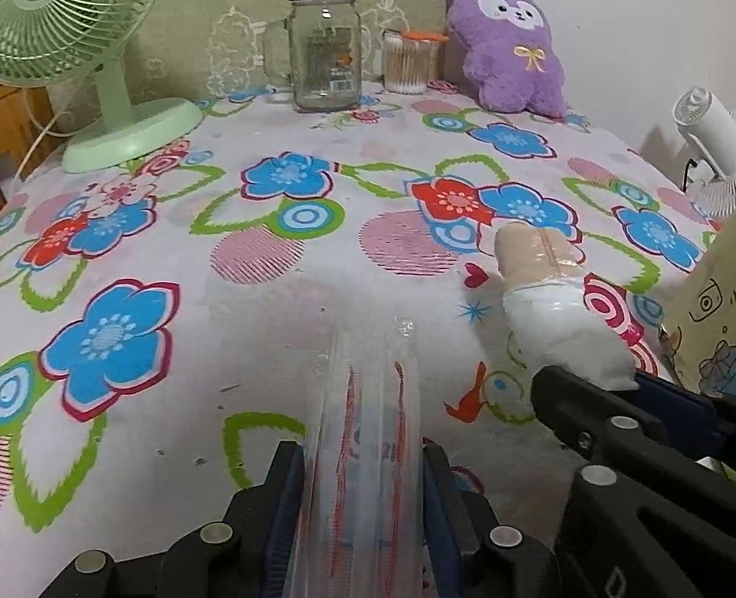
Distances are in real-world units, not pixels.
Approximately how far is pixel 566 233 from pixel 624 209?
3.53 inches

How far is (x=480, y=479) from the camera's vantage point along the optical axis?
13.9cm

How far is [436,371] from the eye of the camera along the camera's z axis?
0.574ft

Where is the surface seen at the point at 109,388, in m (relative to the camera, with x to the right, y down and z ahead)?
(-0.118, 0.038, 0.164)

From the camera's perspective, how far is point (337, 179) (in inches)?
11.77

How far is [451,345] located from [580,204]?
18.7 cm

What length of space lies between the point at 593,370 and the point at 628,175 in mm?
327

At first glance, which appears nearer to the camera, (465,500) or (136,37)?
(465,500)

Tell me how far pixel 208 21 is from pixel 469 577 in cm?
59.5

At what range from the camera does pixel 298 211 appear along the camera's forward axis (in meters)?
0.268

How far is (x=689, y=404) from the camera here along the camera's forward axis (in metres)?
0.092

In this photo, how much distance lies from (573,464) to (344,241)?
0.548 feet

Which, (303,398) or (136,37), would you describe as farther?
(136,37)

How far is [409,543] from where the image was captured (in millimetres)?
88

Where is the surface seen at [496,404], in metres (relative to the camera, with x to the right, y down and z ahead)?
(0.052, 0.042, 0.163)

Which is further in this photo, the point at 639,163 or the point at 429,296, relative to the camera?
the point at 639,163

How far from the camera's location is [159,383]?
16.7 cm

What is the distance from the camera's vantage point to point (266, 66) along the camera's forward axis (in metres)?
0.494

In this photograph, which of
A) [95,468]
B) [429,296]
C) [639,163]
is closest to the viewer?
[95,468]

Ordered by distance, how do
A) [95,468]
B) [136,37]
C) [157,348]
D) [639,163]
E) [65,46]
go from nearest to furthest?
[95,468], [157,348], [65,46], [639,163], [136,37]

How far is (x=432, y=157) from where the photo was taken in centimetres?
33.1

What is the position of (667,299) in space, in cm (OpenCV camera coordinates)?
(18.4, -0.5, 21.4)

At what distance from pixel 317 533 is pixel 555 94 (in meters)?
0.527
